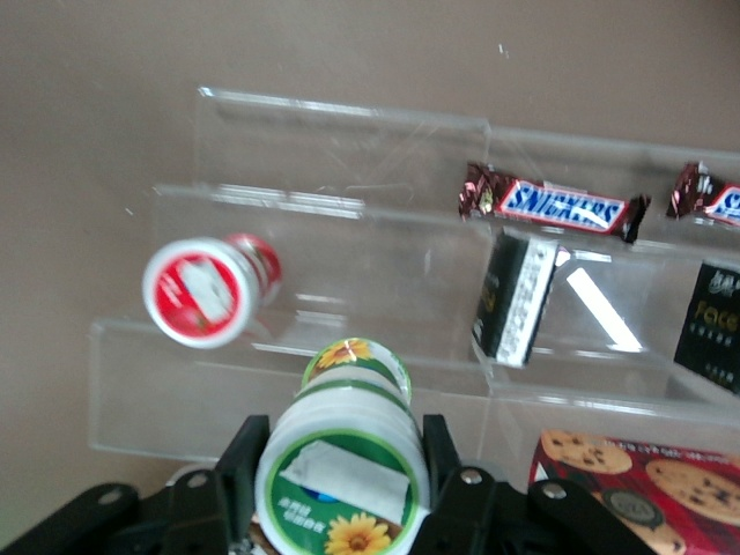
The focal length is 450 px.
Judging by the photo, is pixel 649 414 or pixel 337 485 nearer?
pixel 337 485

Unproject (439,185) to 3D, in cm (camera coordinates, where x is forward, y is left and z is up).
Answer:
(38.3, -5.6, 8.0)

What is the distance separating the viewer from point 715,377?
10.75 inches

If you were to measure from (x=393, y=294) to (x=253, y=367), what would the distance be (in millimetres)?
144

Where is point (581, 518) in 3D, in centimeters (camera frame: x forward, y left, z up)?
(8.9, -4.1, -4.9)

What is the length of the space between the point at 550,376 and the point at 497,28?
28.7 cm

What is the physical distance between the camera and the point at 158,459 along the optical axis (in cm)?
42.4

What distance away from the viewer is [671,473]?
8.84 inches

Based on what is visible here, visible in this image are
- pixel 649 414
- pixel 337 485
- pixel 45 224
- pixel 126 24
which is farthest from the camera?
pixel 45 224

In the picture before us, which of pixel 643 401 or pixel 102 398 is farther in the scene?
pixel 102 398

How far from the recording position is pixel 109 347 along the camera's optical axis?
408mm

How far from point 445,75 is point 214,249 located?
0.25m

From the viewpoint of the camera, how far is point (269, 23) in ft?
1.20

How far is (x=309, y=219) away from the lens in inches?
15.30

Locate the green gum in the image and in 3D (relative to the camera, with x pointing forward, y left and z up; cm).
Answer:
(347,464), at (13.1, 0.8, -5.5)

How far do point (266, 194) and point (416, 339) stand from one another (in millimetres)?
184

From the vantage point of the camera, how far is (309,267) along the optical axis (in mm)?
394

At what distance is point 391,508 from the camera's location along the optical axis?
0.13 metres
